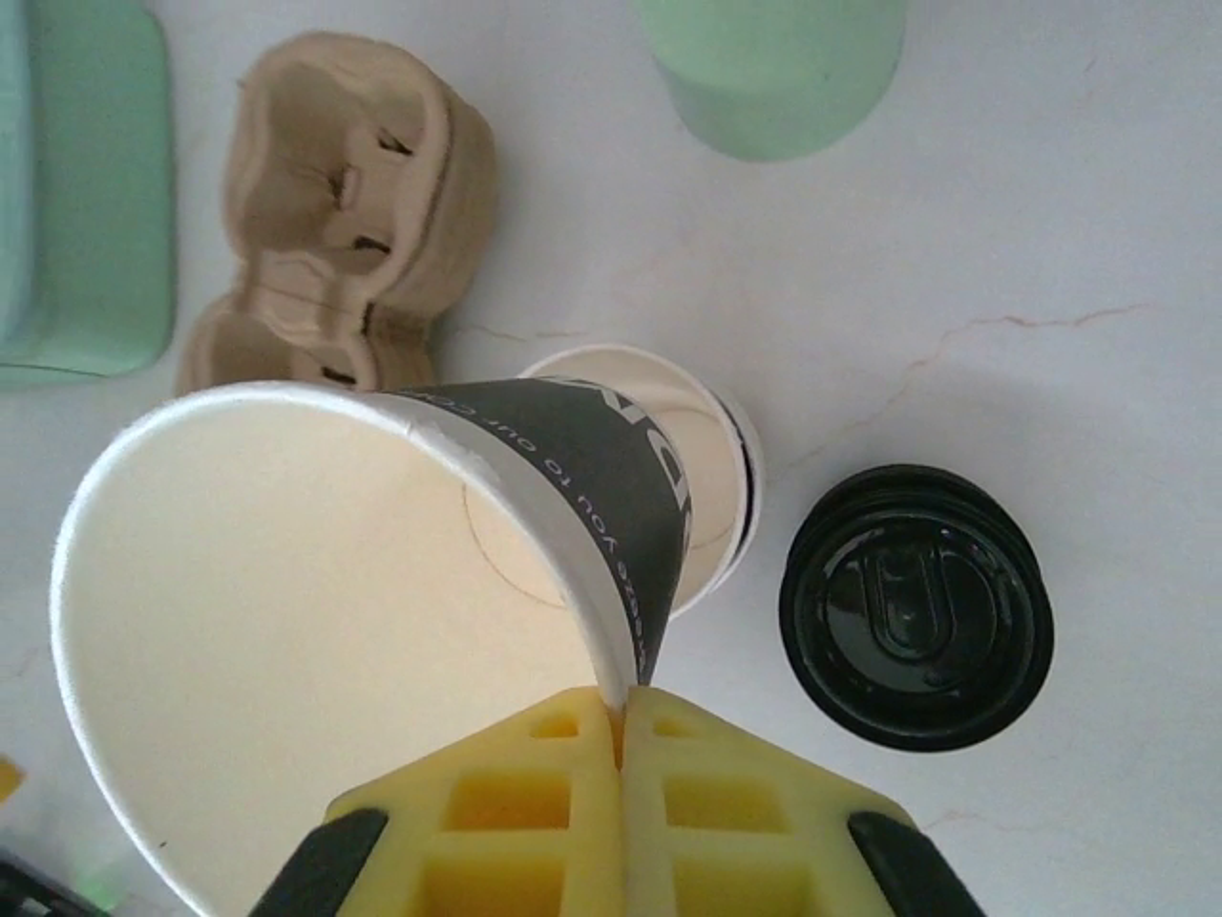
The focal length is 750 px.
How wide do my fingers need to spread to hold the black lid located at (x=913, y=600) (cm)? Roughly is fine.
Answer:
It's about 9 cm across.
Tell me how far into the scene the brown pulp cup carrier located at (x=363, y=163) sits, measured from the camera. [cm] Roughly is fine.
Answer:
Roughly 35 cm from the viewpoint.
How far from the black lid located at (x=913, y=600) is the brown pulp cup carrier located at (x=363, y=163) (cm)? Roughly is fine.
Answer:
Roughly 30 cm.
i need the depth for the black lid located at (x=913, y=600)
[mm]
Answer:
Depth: 276 mm.
